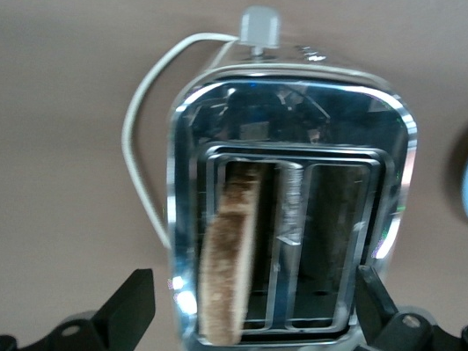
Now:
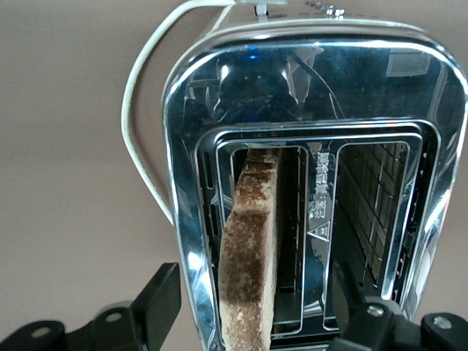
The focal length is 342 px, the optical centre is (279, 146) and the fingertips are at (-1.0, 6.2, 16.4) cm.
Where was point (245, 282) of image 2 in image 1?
[224, 267]
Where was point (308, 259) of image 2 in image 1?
[280, 263]
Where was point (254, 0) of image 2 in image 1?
[252, 43]
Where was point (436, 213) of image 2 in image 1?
[390, 230]
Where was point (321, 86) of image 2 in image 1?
[299, 116]
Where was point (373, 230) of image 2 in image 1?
[336, 242]
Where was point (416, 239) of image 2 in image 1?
[370, 252]
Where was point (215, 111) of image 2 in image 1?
[213, 128]
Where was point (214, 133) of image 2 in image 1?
[210, 146]
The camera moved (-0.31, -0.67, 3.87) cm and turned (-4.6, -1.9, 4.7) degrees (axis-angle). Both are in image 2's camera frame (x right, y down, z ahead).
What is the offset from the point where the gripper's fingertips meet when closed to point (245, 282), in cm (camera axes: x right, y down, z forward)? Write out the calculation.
Match in image 1: (224, 267)
Lens distortion: small
Corrected for the turn = (224, 267) rotated by (4.6, 1.9, -4.7) degrees = (245, 240)
Disparity in y = 240 − 282 = -42 px
Pixels from centre = 240 − 146 = 94 px
Depth = (focal length × move down − pixels from centre × move ahead) ÷ disparity = (342 × (-0.67) − 94 × 3.87) ÷ (-42) = (-229.14 − 363.78) ÷ (-42) = -592.92 ÷ (-42) = 14.1 cm
Right of the camera = (x − centre x) × depth ÷ focal length = (245 − 279) × 14.1 ÷ 342 = -1.4 cm
Down from the camera = (y − centre y) × depth ÷ focal length = (282 − 146) × 14.1 ÷ 342 = 5.6 cm
Offset = (right, down, depth) − fingertips = (-1.4, 5.6, 14.1) − (-1.0, 6.2, 16.4) = (-0.4, -0.6, -2.3) cm
Would the fingertips close on that exact spot? yes
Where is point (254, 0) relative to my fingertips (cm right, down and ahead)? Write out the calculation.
Match in image 1: (252, 43)
Lens distortion: small
Corrected for the turn = (252, 43) rotated by (4.6, 1.9, -4.7) degrees = (253, 15)
Disparity in y = 15 − 0 = 15 px
Pixels from centre = 15 − 146 = -131 px
Depth = (focal length × move down − pixels from centre × move ahead) ÷ disparity = (342 × (-0.67) − (-131) × 3.87) ÷ 15 = (-229.14 − (-506.97)) ÷ 15 = 277.83 ÷ 15 = 18.5 cm
Right of the camera = (x − centre x) × depth ÷ focal length = (254 − 279) × 18.5 ÷ 342 = -1.4 cm
Down from the camera = (y − centre y) × depth ÷ focal length = (0 − 146) × 18.5 ÷ 342 = -7.9 cm
Offset = (right, down, depth) − fingertips = (-1.4, -7.9, 18.5) − (-1.0, 6.2, 16.4) = (-0.4, -14.1, 2.1) cm
Would the fingertips close on that exact spot? no
